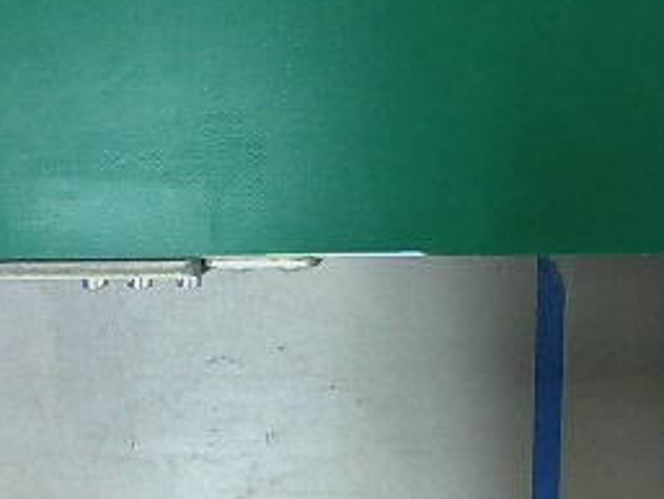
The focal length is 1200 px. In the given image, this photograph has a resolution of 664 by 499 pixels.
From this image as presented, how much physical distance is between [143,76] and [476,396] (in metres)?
0.17

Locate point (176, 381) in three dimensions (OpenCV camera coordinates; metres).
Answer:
(-0.056, 0.048, 0.442)

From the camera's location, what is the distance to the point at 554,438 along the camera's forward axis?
1.412 feet

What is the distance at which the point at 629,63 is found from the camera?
0.34 metres

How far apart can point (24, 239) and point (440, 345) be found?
5.86 inches

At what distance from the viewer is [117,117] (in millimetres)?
360

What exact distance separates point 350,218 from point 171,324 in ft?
0.36

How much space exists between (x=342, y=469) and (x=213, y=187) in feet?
0.44

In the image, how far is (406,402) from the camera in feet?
1.42

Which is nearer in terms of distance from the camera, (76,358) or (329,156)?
(329,156)

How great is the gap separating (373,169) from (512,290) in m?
0.10

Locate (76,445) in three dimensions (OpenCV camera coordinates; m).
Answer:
(-0.093, 0.072, 0.449)

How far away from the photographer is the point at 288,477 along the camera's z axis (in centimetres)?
44.3

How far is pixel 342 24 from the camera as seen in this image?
0.35 m

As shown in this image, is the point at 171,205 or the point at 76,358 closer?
the point at 171,205

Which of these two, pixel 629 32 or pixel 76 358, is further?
pixel 76 358

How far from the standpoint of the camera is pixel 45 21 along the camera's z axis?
35.8 centimetres

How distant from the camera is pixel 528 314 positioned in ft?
1.39

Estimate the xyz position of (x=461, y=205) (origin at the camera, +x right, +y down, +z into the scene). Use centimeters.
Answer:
(3.8, -1.3, 35.2)

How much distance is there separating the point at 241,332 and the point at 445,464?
0.09 metres

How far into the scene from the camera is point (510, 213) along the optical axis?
0.35 metres
